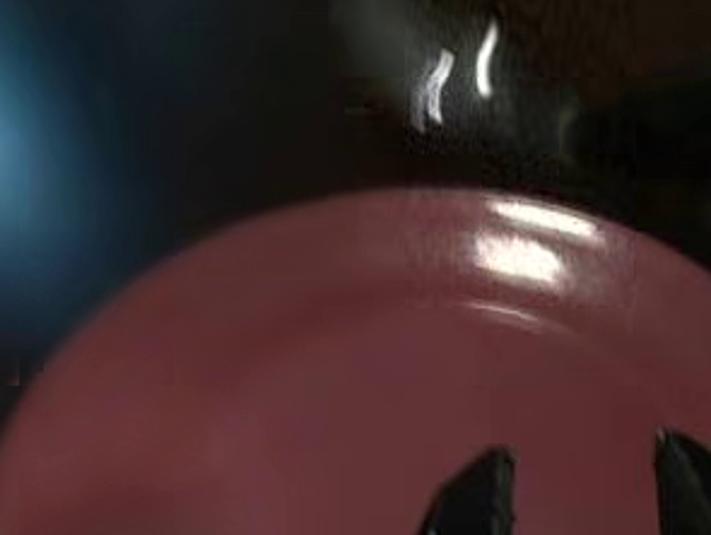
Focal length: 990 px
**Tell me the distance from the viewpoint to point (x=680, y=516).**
9.4cm

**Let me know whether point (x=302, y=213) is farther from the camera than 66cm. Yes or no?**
no

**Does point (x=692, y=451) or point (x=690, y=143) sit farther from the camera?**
point (x=690, y=143)

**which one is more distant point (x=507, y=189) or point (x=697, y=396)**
point (x=507, y=189)

